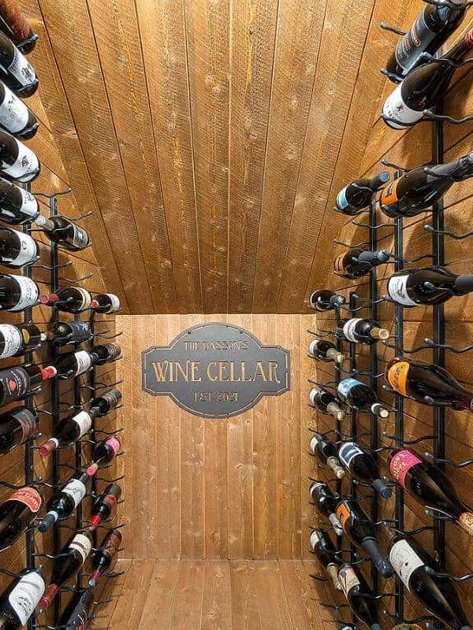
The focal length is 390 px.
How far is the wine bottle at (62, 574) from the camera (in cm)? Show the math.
Edge pixels: (92, 543), (37, 608)
Real size ~ 31.6 cm
Apparent size = sqrt((92 - 37)**2 + (608 - 543)**2) = 85 px
Distance = focal length * real size / apparent size = 390 * 31.6 / 85 = 145.0 cm
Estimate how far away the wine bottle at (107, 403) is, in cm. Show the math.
Edge pixels: (89, 412), (121, 393)
Real size ~ 17.4 cm
Apparent size = sqrt((121 - 89)**2 + (412 - 393)**2) = 37 px
Distance = focal length * real size / apparent size = 390 * 17.4 / 37 = 183.4 cm
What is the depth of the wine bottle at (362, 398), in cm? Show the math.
Edge pixels: (336, 386), (389, 412)
Real size ~ 21.9 cm
Apparent size = sqrt((389 - 336)**2 + (412 - 386)**2) = 59 px
Distance = focal length * real size / apparent size = 390 * 21.9 / 59 = 144.8 cm
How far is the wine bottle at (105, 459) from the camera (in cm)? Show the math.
Edge pixels: (118, 439), (86, 473)
Real size ~ 22.1 cm
Apparent size = sqrt((118 - 86)**2 + (473 - 439)**2) = 47 px
Distance = focal length * real size / apparent size = 390 * 22.1 / 47 = 183.4 cm
